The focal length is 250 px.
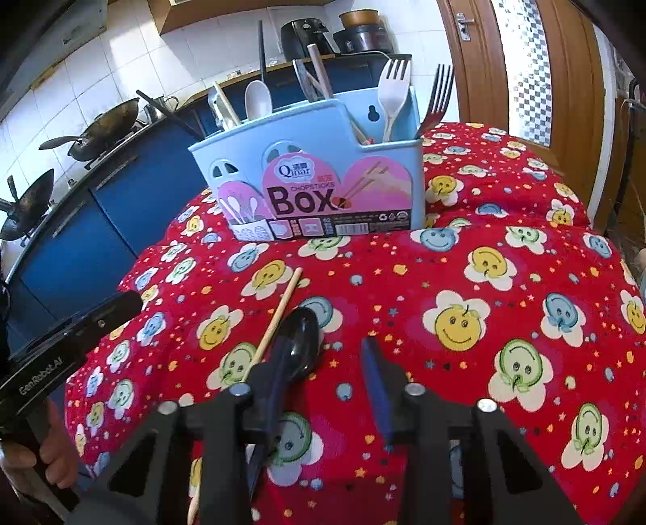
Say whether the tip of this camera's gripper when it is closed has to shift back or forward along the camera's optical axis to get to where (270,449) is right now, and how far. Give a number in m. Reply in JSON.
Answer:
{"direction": "back", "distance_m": 0.029}

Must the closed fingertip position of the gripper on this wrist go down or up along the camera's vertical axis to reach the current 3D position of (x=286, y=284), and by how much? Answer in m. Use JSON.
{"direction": "up", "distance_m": 0.033}

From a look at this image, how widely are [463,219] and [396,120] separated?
0.346 feet

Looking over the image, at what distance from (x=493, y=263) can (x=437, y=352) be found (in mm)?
77

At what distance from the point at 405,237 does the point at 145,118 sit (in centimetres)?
119.1

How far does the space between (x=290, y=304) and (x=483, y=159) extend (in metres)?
0.283

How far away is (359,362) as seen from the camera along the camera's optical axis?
0.401 ft

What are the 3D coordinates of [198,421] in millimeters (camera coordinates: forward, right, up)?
(66, -42, -47)

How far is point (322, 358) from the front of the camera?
0.129 m

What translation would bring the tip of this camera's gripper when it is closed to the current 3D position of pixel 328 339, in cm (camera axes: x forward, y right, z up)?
(0.8, 0.1, 0.4)

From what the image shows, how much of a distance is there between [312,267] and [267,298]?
0.039 m

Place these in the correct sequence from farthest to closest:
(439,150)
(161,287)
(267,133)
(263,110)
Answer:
(439,150), (161,287), (263,110), (267,133)

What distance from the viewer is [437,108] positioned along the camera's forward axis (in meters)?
0.109

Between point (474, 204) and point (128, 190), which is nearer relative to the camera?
point (474, 204)

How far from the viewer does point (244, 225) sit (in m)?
0.221

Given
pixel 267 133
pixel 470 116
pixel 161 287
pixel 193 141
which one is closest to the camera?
pixel 267 133

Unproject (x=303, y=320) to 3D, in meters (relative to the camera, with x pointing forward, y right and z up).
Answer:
(0.132, -0.011, -0.022)

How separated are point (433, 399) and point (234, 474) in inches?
2.58

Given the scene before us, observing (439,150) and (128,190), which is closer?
(439,150)

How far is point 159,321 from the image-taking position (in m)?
0.192

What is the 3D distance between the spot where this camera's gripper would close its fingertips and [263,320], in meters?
0.052

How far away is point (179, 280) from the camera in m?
0.224

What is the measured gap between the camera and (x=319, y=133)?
14.2 centimetres

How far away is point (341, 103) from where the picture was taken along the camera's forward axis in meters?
0.123

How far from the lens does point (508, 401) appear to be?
81 millimetres

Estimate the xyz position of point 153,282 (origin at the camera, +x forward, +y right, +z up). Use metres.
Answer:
(0.240, -0.199, -0.002)

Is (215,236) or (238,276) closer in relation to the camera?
(238,276)
